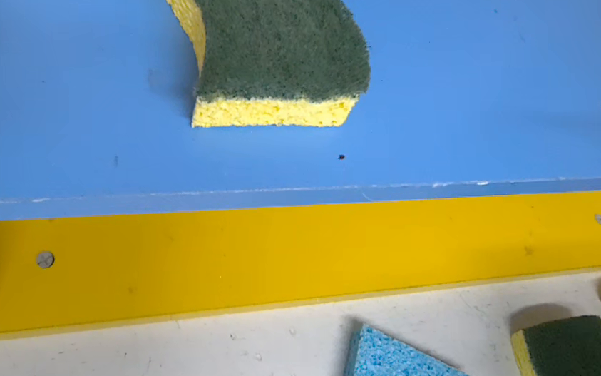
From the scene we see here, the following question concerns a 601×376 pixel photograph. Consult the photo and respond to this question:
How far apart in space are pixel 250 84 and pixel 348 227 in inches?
7.65

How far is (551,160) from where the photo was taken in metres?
0.236

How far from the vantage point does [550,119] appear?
0.250 m

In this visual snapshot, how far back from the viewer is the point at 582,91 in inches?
10.72

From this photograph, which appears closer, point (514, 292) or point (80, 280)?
point (80, 280)

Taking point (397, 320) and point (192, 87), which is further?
point (397, 320)

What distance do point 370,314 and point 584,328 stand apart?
14.7cm

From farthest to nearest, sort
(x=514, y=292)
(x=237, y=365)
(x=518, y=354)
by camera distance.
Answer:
(x=514, y=292) > (x=518, y=354) > (x=237, y=365)

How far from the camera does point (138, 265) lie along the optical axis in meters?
0.275

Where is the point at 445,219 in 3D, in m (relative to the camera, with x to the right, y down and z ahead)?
(0.103, 0.020, 0.379)

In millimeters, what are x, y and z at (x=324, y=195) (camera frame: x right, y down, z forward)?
(7, 2, 186)

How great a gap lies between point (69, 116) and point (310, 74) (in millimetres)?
88

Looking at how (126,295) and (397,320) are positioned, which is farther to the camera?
(397,320)

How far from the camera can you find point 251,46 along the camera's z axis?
17.4 centimetres

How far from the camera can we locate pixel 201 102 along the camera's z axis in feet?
0.536

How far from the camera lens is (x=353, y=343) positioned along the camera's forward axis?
30.7 cm

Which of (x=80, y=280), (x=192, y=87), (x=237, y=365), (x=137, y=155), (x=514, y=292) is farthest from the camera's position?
(x=514, y=292)

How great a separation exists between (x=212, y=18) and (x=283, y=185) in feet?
0.204

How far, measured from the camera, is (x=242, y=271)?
299 mm

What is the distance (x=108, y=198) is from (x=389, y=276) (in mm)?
228

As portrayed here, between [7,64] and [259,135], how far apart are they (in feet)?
0.312

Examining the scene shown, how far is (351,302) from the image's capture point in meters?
0.330

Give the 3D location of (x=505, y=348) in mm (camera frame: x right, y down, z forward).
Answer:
(134, 100, 358)
